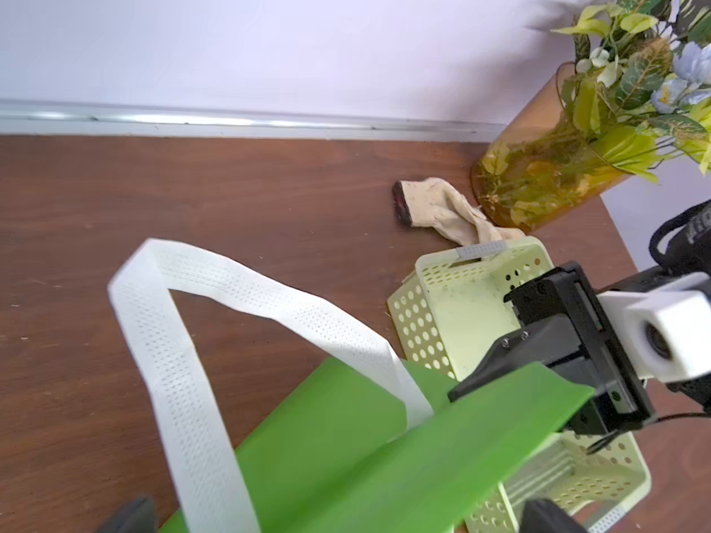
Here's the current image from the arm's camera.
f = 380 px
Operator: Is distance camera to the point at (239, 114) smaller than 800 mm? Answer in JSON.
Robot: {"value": true}
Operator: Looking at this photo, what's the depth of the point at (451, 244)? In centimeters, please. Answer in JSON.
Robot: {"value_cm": 55}
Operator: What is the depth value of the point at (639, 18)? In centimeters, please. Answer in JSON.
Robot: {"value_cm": 46}
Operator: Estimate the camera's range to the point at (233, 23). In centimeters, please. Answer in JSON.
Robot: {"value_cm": 39}
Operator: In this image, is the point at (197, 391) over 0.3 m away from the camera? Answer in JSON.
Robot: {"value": false}
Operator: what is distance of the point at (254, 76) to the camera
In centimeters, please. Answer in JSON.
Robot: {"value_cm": 45}
